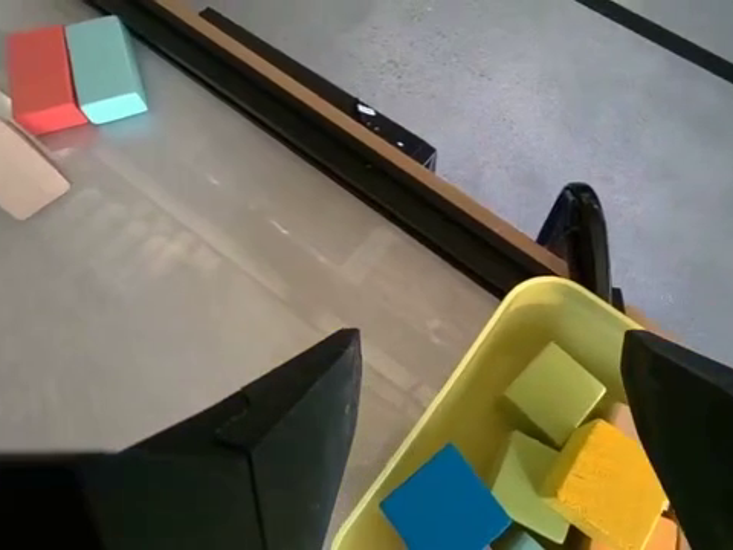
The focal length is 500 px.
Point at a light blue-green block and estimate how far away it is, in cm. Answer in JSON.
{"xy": [107, 78], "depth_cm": 26.5}
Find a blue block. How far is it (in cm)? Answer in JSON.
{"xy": [443, 511], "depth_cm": 15.1}
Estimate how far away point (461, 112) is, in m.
1.30
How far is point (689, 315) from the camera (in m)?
1.12
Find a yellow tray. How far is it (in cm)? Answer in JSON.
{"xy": [552, 312], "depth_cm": 18.2}
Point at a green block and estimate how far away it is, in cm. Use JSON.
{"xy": [555, 391], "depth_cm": 19.3}
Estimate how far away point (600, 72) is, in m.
1.37
